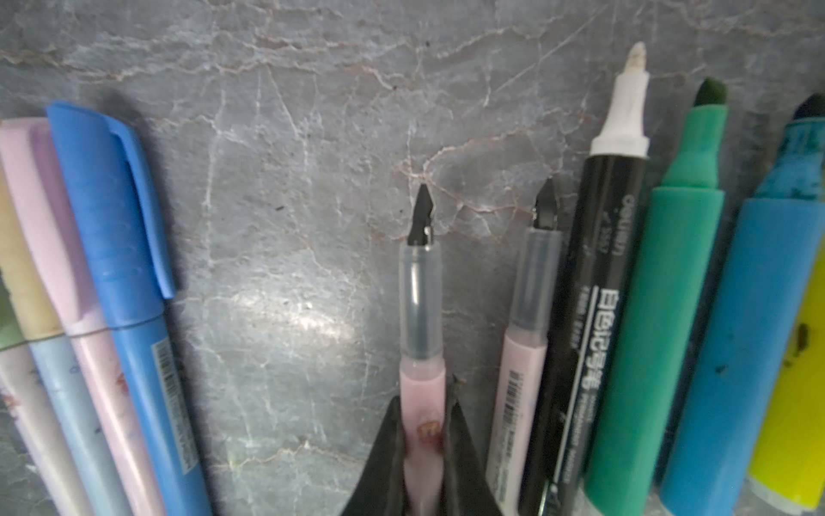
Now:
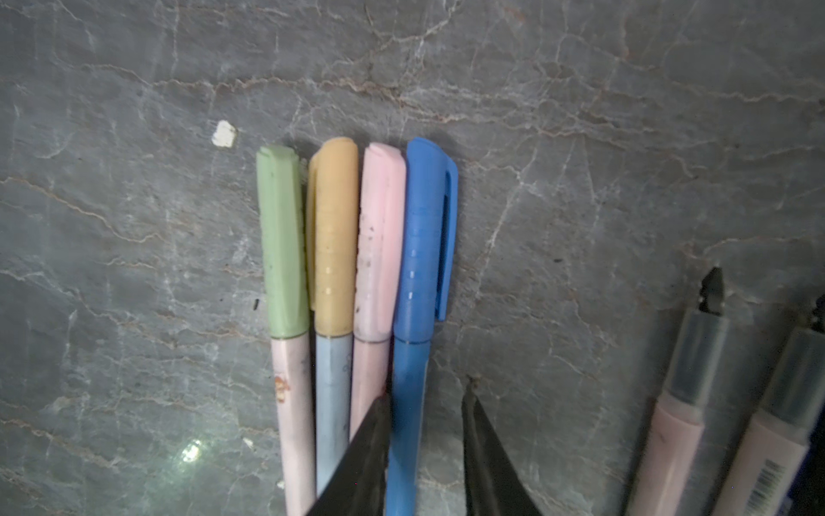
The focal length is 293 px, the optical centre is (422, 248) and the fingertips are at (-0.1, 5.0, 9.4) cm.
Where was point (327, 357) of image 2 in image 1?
[45, 361]
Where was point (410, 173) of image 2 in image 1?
[55, 144]
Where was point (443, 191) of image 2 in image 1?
[118, 157]
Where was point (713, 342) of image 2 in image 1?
[431, 276]
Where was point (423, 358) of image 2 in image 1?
[148, 341]
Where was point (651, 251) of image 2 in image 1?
[370, 178]
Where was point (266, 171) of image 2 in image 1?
out of view
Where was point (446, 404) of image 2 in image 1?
[214, 384]
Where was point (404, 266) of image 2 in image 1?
[84, 246]
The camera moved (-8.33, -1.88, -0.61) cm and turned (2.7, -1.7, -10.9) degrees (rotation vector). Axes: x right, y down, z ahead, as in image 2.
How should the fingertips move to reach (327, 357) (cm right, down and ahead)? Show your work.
Match in image 1: (45, 361)
Lens distortion: small
Without the rotation = (45, 361) rotated by (-2.7, 1.7, 10.9) degrees = (47, 301)
Disparity in x = 47 - 327 = -280 px
Pixels from centre = 47 - 422 = -375 px
Depth = (focal length * move right - pixels from centre * move ahead) / disparity = (293 * (-8.33) - (-375) * (-0.61)) / (-280) = (-2440.69 - 228.75) / (-280) = -2669.44 / (-280) = 9.5 cm
Right of the camera ~ -3.1 cm
Down from the camera ~ 3.3 cm
Offset = (right, down, depth) - fingertips = (-3.1, 3.3, 9.5) - (-0.1, 5.0, 9.4) = (-3.0, -1.7, 0.1) cm
Would closing now pinch that exact spot? maybe
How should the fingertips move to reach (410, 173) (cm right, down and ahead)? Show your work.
Match in image 1: (55, 144)
Lens distortion: small
Without the rotation = (55, 144) rotated by (-2.7, 1.7, 10.9) degrees = (107, 100)
Disparity in x = 107 - 410 = -303 px
Pixels from centre = 107 - 422 = -315 px
Depth = (focal length * move right - pixels from centre * move ahead) / disparity = (293 * (-8.33) - (-315) * (-0.61)) / (-303) = (-2440.69 - 192.15) / (-303) = -2632.84 / (-303) = 8.7 cm
Right of the camera = (x - centre x) * depth / focal length = (410 - 422) * 8.7 / 293 = -0.4 cm
Down from the camera = (y - centre y) * depth / focal length = (173 - 248) * 8.7 / 293 = -2.2 cm
Offset = (right, down, depth) - fingertips = (-0.4, -2.2, 8.7) - (-0.1, 5.0, 9.4) = (-0.3, -7.2, -0.7) cm
Would closing now pinch that exact spot? no
